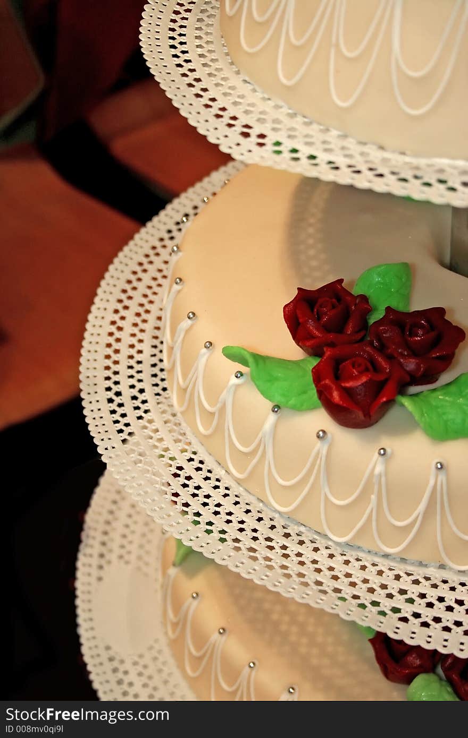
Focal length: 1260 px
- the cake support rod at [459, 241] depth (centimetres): 77.7
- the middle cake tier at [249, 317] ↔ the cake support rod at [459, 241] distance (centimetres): 14.2
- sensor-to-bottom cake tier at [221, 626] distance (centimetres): 82.7
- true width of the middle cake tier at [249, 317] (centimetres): 24.3
